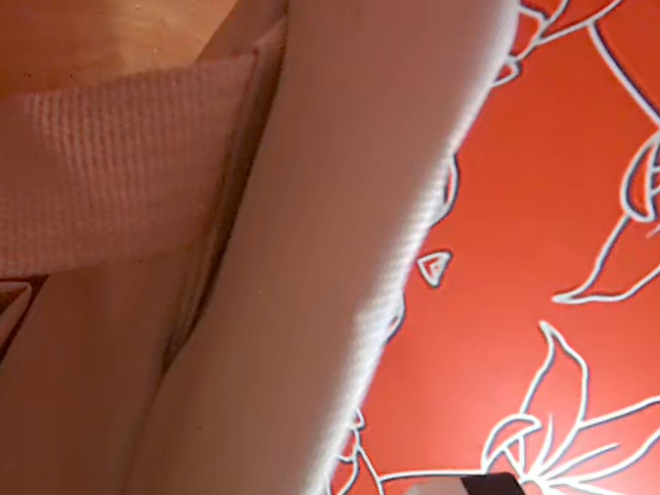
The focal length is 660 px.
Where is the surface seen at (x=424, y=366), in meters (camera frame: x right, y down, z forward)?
(0.100, 0.134, 0.864)

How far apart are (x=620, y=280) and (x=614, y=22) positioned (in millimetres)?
249

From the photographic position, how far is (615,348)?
0.843 metres

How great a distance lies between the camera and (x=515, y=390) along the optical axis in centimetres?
86.2

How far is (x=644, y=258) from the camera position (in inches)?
32.16

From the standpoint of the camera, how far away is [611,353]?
0.843 meters

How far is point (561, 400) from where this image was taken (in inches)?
33.91

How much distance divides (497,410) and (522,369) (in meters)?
0.056

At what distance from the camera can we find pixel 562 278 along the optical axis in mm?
828

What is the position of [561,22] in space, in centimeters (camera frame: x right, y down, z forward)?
(21.3, -21.1, 76.6)

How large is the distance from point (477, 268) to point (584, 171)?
0.452 ft

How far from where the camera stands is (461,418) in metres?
0.877

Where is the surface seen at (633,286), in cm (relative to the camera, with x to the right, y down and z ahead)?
(29.6, 3.9, 82.4)

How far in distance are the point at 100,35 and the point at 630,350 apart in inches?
28.32

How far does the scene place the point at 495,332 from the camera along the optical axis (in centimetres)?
84.8

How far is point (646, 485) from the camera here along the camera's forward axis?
34.57 inches

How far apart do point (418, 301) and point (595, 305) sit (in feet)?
0.577
